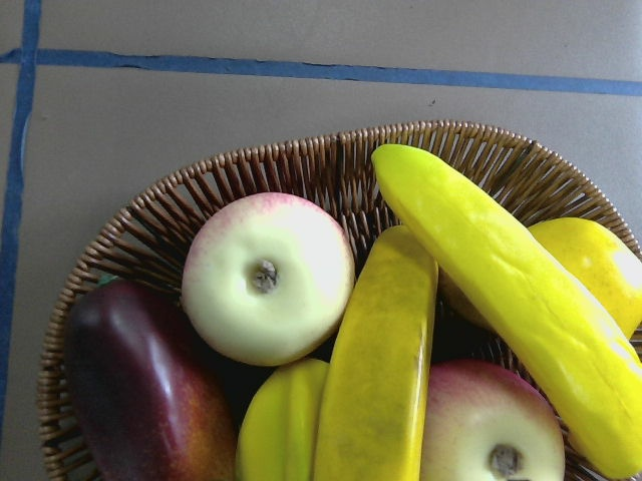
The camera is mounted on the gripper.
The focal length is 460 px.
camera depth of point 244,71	10.9 in
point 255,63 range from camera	10.9 in
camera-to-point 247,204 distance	7.6 in
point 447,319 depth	9.9 in
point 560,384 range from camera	6.9 in
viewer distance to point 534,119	11.8 in
